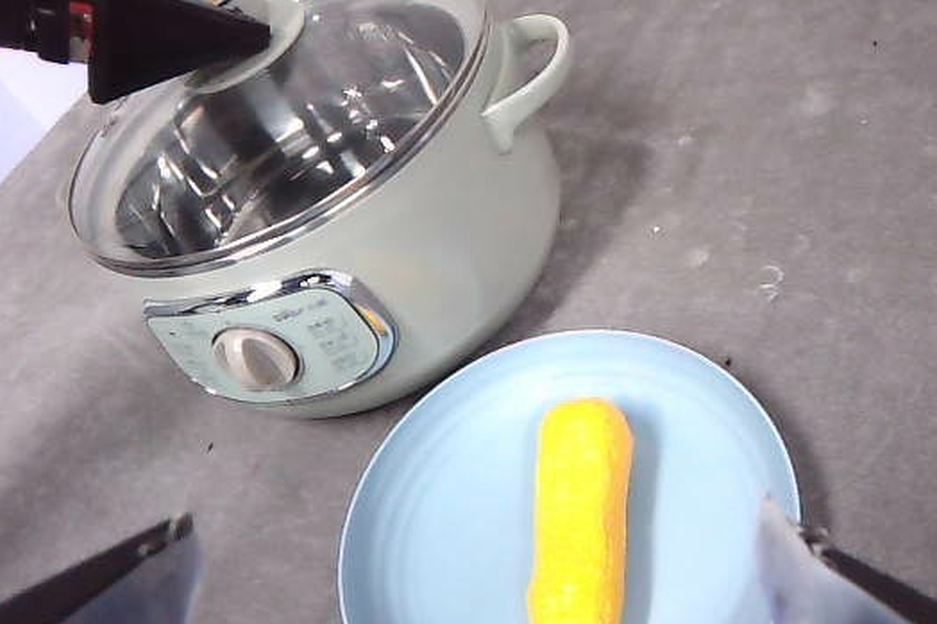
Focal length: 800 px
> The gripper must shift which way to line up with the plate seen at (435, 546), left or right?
left
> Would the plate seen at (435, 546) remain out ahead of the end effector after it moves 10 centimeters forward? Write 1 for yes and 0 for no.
1
